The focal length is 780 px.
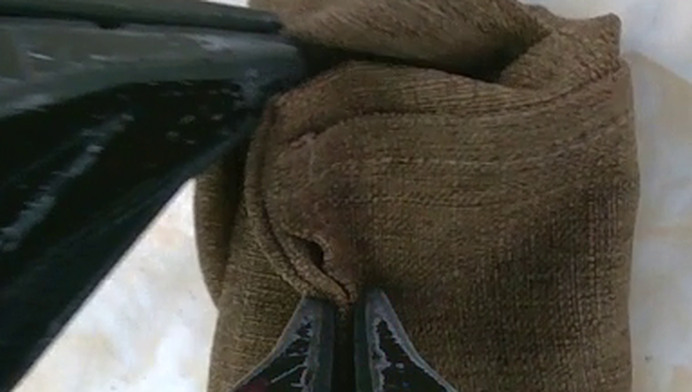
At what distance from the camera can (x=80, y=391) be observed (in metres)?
0.206

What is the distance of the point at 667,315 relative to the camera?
14.9 centimetres

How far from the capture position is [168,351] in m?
0.195

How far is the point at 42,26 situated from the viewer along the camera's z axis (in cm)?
9.6

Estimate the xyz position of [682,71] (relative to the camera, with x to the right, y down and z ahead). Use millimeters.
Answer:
(65, -24, 148)

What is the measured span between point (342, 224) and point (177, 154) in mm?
33

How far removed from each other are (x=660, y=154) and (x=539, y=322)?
0.041 m

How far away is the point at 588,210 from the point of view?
0.449 feet

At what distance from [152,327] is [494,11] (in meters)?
0.116

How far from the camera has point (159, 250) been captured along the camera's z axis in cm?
19.5

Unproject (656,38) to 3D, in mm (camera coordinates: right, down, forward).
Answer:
(60, -31, 150)

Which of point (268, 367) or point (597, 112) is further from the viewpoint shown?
point (597, 112)

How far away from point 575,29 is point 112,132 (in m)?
0.084

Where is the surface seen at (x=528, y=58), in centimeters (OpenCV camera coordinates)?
(3.2, -2.4, 13.7)

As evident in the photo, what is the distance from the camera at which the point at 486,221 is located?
0.139 m

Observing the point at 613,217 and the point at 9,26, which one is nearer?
the point at 9,26

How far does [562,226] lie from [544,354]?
24 mm

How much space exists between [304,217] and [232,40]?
3.5cm

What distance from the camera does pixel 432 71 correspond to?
0.135 m

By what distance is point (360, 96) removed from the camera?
0.136m

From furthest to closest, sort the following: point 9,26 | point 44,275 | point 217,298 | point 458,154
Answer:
point 217,298 → point 458,154 → point 44,275 → point 9,26

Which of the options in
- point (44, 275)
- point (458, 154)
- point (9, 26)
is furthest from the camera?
point (458, 154)
